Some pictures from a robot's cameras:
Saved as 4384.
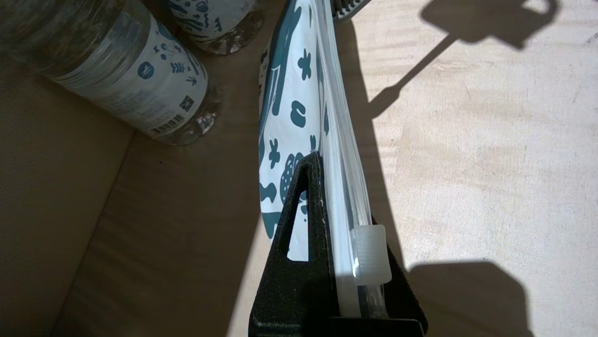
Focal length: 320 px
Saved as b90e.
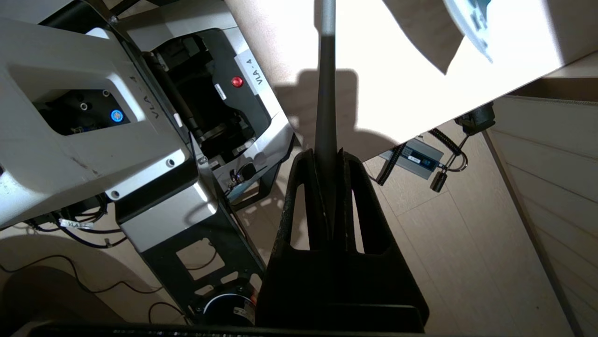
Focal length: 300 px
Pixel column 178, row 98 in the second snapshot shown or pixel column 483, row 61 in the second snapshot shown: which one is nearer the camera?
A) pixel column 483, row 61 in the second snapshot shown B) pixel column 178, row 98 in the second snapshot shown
A) pixel column 483, row 61 in the second snapshot shown

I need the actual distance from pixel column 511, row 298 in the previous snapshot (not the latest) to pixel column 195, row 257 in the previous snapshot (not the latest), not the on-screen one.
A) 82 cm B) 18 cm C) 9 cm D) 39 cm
B) 18 cm

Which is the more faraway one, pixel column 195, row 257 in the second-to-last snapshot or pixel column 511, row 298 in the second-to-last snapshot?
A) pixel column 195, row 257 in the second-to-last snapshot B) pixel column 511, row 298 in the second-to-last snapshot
A) pixel column 195, row 257 in the second-to-last snapshot

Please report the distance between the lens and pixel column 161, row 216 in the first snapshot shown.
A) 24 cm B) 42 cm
A) 24 cm

